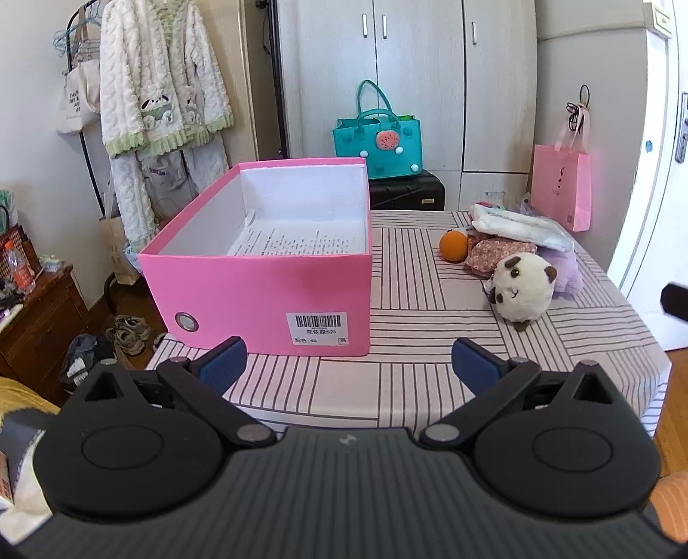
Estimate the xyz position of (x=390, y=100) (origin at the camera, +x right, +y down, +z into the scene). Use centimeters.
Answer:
(16.7, -61.9, 109.0)

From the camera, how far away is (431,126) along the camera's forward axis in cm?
114.3

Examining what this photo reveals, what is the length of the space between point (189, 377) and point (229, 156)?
4.560 ft

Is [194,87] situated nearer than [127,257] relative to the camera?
Yes

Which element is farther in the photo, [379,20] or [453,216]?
[379,20]

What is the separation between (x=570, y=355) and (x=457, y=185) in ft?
3.714

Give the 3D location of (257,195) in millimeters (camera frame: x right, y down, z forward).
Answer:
(-142, -113, 494)

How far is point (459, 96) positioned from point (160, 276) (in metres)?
1.220

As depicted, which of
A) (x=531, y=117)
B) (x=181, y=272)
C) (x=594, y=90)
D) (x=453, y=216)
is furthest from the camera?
(x=531, y=117)

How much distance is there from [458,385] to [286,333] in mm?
157

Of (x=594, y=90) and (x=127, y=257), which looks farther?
(x=127, y=257)

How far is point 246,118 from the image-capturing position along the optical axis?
3.945 feet

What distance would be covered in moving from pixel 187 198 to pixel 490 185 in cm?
138.9

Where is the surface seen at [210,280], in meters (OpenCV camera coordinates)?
(-0.110, 0.012, 0.244)

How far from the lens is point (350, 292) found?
24.5 centimetres

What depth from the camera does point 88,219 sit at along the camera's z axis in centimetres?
112.6

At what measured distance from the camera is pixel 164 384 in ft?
0.261

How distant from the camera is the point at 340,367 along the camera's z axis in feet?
0.905

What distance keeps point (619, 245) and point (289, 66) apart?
4.157ft

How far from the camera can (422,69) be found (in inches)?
40.14

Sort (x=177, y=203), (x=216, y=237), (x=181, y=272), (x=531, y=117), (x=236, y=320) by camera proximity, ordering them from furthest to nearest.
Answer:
(x=177, y=203), (x=531, y=117), (x=216, y=237), (x=236, y=320), (x=181, y=272)

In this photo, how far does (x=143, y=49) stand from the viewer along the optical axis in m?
0.672

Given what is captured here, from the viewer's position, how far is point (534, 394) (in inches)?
3.10
